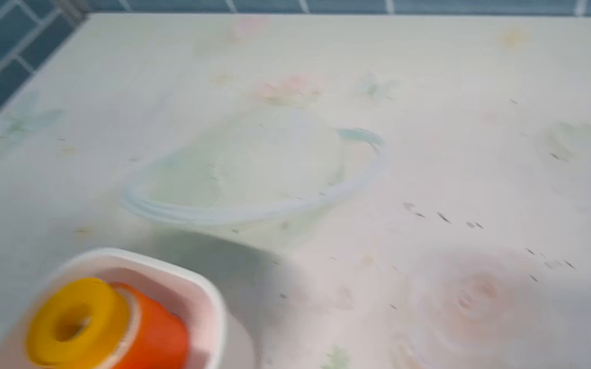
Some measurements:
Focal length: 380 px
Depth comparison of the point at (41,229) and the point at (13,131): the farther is the point at (13,131).
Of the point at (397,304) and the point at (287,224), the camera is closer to the point at (397,304).
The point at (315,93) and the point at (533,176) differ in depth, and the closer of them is the point at (533,176).
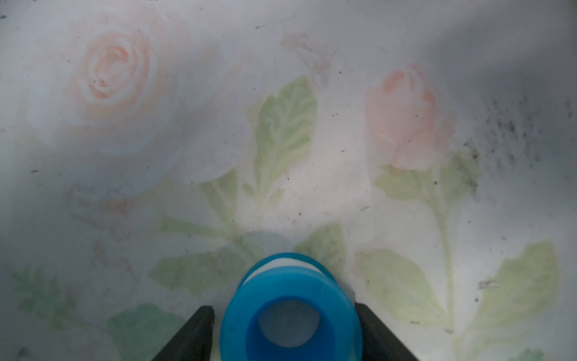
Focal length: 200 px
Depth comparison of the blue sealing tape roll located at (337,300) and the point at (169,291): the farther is the point at (169,291).
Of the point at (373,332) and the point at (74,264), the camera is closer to the point at (373,332).
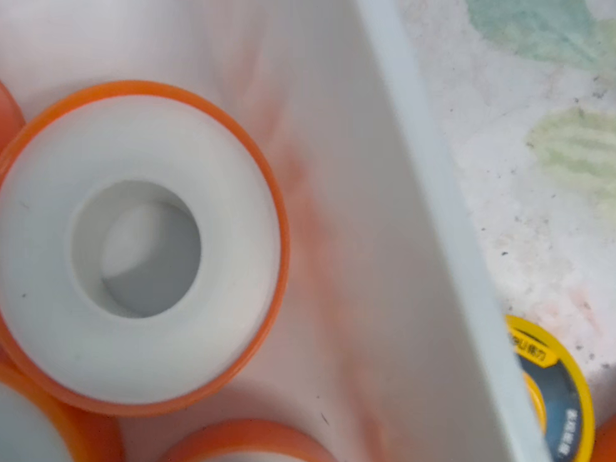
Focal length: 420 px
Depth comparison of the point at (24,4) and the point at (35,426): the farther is the point at (24,4).
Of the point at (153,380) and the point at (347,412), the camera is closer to the point at (153,380).
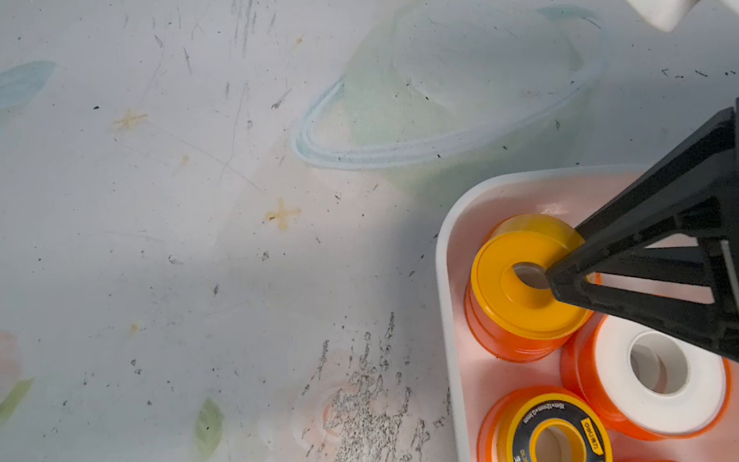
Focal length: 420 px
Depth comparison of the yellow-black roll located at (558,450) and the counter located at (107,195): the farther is the counter.
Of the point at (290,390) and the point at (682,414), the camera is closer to the point at (682,414).
